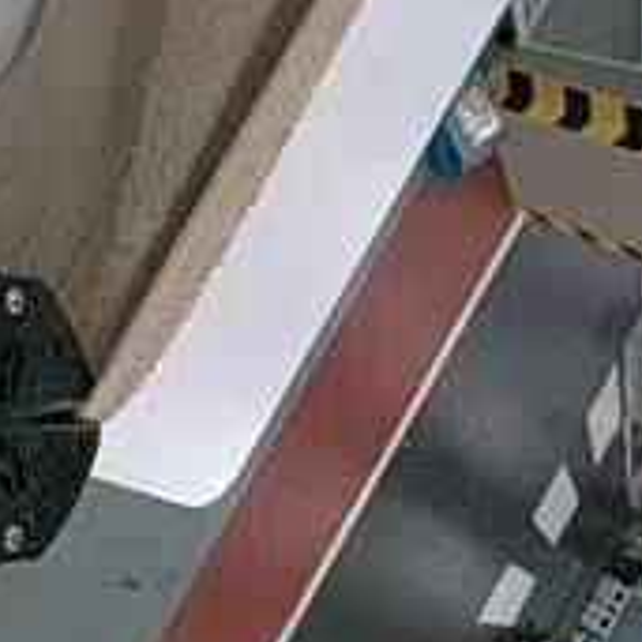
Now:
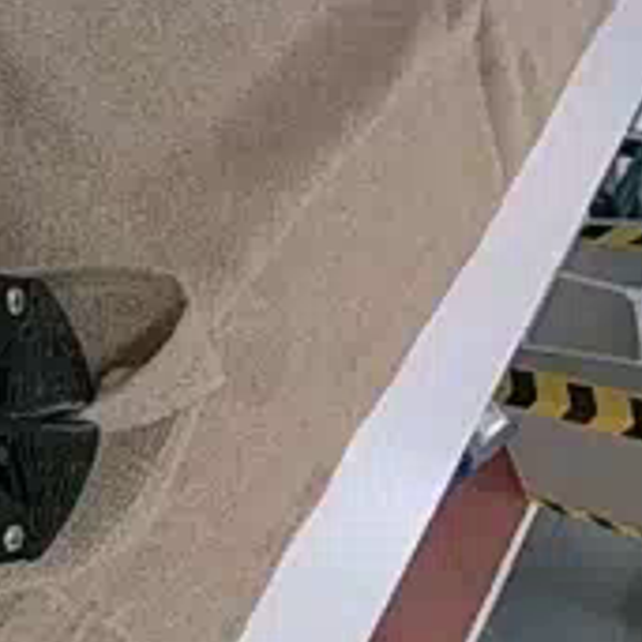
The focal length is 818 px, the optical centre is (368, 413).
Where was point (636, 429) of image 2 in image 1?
[627, 139]
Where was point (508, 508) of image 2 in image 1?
[494, 217]
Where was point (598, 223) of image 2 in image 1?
out of view
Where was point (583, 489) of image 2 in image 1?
[571, 201]
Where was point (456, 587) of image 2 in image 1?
[439, 292]
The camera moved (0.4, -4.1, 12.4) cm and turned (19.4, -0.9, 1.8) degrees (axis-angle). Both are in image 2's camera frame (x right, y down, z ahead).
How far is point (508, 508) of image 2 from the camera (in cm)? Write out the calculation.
In image 1: (494, 217)
Lens distortion: small
Without the rotation = (494, 217) rotated by (-19.4, 0.9, -1.8) degrees = (502, 494)
Parallax in y = 494 − 508 = -14 px
Pixels from centre = 494 − 413 = 81 px
Depth = (focal length × move down − pixels from centre × move ahead) / parallax = (818 × (-4.1) − 81 × 12.4) / (-14) = (-3353.8 − 1004.4) / (-14) = -4358.2 / (-14) = 311.3 cm
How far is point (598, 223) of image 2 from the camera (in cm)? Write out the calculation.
In image 1: out of view, so can't triangulate
Depth ≈ 268.3 cm
